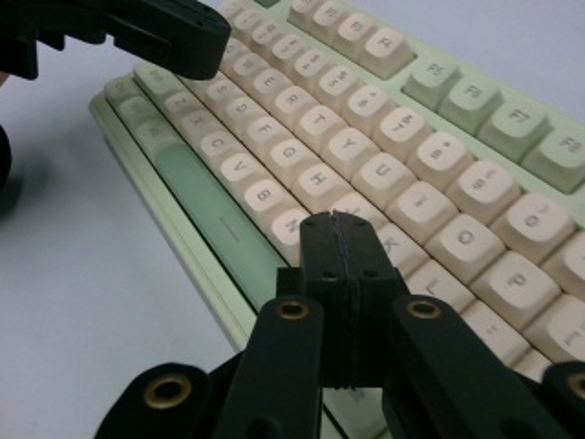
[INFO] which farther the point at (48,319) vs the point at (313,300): point at (48,319)
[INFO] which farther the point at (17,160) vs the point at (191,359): point at (17,160)
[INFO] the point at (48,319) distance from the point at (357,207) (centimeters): 14.4
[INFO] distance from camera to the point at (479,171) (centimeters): 13.1
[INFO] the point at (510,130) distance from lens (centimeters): 13.5
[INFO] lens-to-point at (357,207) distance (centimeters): 14.0
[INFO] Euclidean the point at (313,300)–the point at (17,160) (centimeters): 24.6
